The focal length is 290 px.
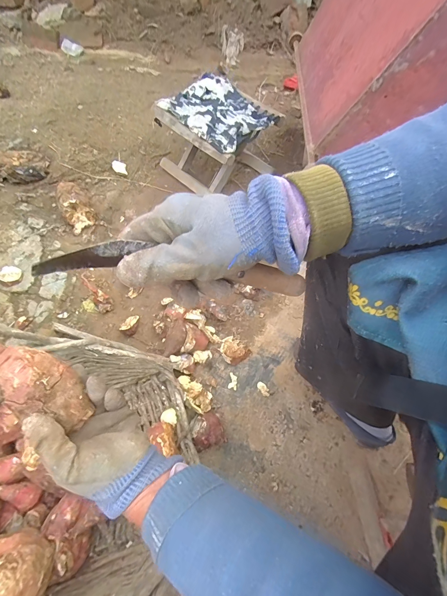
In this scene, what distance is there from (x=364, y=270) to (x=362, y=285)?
0.014 metres

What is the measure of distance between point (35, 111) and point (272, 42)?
1.145 meters

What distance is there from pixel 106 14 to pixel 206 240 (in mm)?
1925

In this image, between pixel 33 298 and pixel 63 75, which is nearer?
pixel 33 298

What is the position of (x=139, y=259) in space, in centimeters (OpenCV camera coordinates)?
(-5.9, -2.7, 20.8)

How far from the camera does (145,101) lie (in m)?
1.018

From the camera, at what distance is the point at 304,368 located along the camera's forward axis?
539 millimetres

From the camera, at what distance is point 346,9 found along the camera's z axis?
67.2 cm

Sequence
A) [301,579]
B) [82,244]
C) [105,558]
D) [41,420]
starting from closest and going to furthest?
1. [301,579]
2. [41,420]
3. [105,558]
4. [82,244]

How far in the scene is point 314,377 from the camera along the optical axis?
535mm

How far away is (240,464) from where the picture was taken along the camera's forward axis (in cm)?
56.6

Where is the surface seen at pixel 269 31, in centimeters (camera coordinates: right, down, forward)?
(22.0, -127.8, 140.8)

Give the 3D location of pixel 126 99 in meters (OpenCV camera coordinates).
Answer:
(-0.336, -0.689, 1.018)

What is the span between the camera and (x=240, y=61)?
4.821 feet

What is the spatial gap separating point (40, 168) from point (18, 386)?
81.2 cm

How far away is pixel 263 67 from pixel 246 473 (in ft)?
5.708

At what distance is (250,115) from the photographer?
2.371 ft

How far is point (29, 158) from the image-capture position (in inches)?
34.58

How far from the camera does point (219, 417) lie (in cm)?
59.7

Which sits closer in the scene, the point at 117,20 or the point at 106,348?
the point at 106,348

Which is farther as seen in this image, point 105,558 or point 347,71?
point 347,71

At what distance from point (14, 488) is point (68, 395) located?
0.316m

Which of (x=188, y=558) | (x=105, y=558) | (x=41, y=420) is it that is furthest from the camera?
(x=105, y=558)
